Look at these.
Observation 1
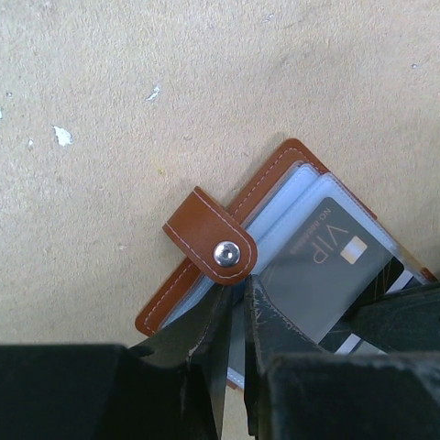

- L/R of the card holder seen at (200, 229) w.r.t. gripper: Left.
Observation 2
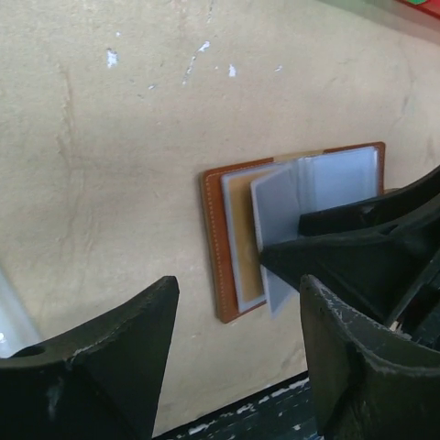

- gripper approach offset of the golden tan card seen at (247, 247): 6.7cm.
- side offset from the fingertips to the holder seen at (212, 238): 2.0cm left.
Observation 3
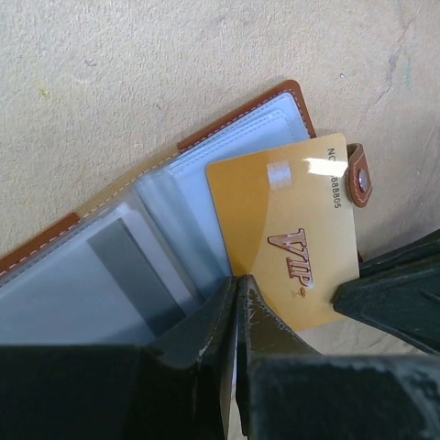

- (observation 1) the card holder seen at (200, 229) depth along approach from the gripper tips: 1.0cm.
